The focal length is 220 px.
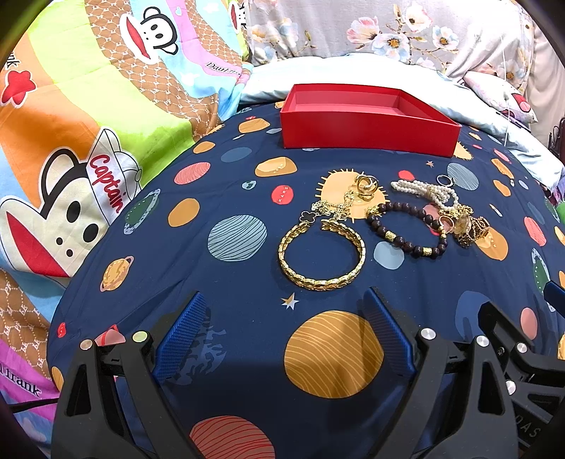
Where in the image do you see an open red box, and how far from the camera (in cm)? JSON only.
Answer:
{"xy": [367, 132], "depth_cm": 23.5}

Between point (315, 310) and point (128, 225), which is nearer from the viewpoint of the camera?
point (315, 310)

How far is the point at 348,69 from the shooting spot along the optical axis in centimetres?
68.8

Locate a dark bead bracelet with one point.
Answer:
[405, 230]

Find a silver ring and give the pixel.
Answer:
(445, 181)

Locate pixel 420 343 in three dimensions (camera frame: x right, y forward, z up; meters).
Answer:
(0.053, 0.062, -0.043)

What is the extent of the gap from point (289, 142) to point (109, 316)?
0.871ft

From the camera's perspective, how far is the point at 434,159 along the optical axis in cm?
22.1

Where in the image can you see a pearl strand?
(423,190)

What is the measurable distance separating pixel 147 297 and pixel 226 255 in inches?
2.80

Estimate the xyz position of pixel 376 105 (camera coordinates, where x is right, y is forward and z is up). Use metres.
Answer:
(0.208, 0.391, 0.276)

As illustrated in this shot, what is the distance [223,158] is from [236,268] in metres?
0.18

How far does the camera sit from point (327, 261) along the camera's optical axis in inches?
5.75

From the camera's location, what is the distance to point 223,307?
12.8 centimetres

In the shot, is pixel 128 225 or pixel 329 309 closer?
pixel 329 309

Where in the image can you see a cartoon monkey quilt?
(88, 141)

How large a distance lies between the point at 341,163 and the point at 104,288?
27.2cm

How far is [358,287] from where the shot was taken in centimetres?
12.9

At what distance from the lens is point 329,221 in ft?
0.53

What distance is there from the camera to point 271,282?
0.14m

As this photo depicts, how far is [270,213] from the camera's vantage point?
0.601 ft

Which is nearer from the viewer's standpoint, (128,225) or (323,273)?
(323,273)

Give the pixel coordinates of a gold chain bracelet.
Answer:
(321, 254)
